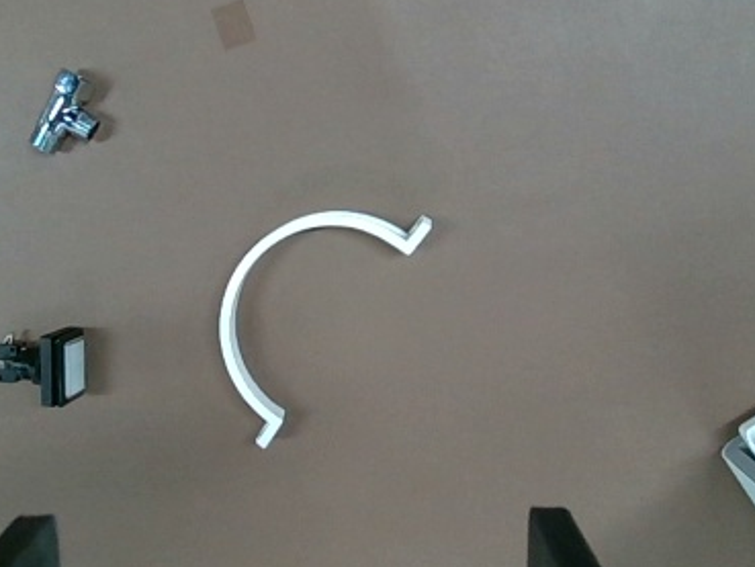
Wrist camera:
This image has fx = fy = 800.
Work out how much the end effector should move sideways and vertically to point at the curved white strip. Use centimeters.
right 4.8, up 2.0
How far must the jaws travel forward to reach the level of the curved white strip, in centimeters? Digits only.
38.5
